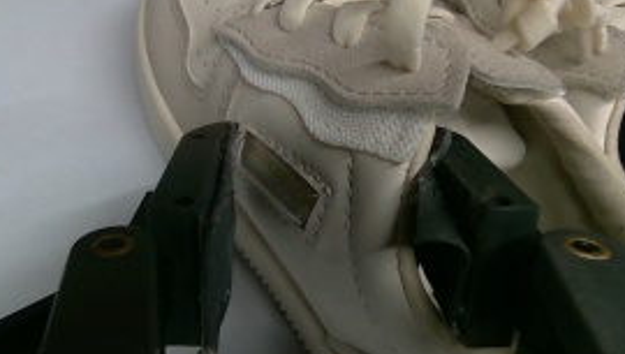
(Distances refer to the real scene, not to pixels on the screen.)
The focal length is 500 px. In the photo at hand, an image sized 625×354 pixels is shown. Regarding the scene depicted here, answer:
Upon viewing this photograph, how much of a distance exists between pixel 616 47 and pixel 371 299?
0.090m

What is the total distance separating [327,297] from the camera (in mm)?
115

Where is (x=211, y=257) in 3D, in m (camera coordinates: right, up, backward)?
(-0.015, -0.012, -0.076)

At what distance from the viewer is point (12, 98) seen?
13.5 cm

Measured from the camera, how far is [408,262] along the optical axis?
88 millimetres

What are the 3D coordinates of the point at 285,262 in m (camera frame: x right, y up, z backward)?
(-0.006, -0.018, -0.108)

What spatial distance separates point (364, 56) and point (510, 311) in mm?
50

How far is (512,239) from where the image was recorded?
0.076 m

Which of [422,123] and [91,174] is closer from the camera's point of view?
[422,123]

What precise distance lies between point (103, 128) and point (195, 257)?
0.084 meters

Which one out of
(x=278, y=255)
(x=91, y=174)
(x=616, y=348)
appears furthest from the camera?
(x=91, y=174)

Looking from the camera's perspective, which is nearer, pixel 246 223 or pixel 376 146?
pixel 376 146

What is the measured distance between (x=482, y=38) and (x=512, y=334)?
0.063 m

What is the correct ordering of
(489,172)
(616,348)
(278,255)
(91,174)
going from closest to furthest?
(616,348) → (489,172) → (278,255) → (91,174)

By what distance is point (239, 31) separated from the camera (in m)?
0.107

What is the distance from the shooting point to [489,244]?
0.076m

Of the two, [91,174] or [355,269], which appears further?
[91,174]

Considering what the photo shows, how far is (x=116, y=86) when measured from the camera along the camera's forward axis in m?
0.148

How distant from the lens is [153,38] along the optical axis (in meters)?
0.140

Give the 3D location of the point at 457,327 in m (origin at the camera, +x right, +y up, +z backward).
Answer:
(0.023, -0.023, -0.082)

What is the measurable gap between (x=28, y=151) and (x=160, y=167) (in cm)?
3.5

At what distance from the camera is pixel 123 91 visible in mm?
148

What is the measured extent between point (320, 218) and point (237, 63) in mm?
38
